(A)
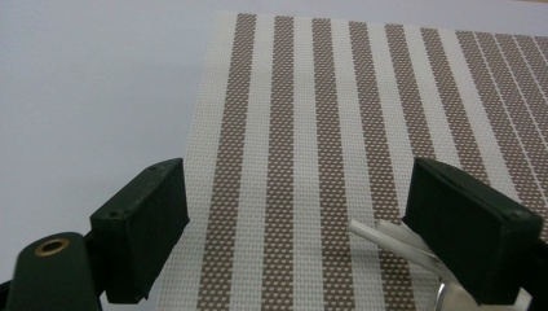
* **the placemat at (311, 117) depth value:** 5.4 inches
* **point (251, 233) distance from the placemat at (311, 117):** 2.5 inches
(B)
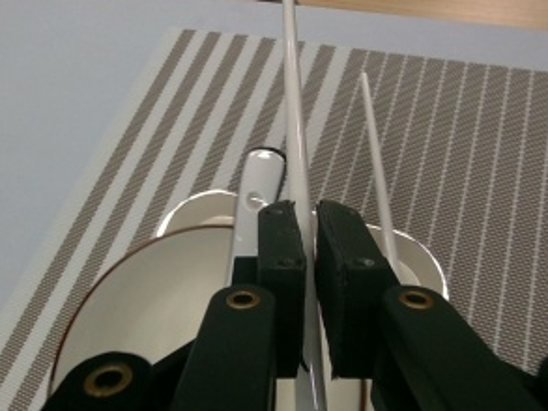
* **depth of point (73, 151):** 11.3 inches
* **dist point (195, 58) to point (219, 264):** 7.7 inches
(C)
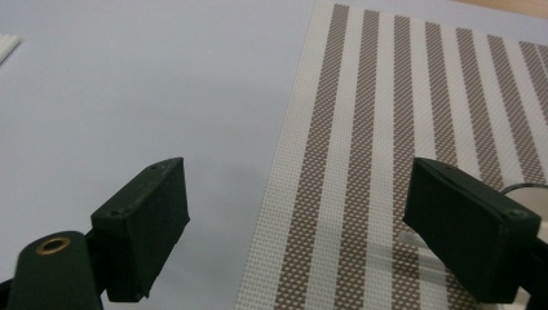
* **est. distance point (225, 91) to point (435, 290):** 5.5 inches
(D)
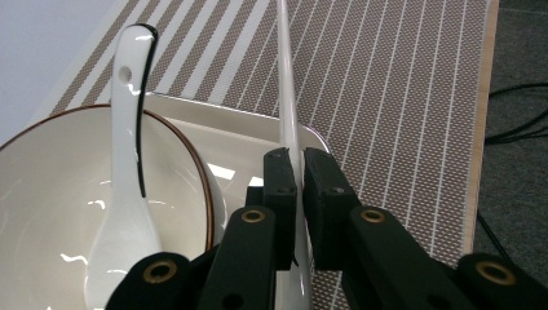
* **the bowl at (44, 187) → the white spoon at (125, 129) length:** 2.1 inches
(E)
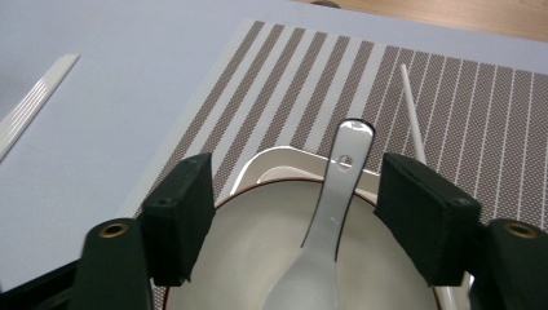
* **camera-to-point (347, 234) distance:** 5.6 inches
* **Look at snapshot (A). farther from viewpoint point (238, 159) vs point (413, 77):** Point (413, 77)
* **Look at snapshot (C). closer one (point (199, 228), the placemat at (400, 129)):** Point (199, 228)
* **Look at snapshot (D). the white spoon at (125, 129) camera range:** 4.4 inches
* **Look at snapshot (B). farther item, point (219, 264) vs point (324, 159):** Point (324, 159)
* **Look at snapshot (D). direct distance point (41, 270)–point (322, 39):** 8.2 inches
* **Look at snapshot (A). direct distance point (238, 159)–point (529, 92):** 6.5 inches
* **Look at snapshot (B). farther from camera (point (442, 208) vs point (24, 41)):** Point (24, 41)
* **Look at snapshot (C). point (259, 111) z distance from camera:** 6.1 inches
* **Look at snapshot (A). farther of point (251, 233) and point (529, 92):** Point (529, 92)
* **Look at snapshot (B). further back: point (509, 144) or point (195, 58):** Point (195, 58)
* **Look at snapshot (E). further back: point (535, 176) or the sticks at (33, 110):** The sticks at (33, 110)
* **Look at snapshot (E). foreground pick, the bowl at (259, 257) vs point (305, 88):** The bowl at (259, 257)
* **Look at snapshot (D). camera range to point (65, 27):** 10.2 inches
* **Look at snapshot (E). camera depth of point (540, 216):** 7.0 inches
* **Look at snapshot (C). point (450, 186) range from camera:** 2.9 inches
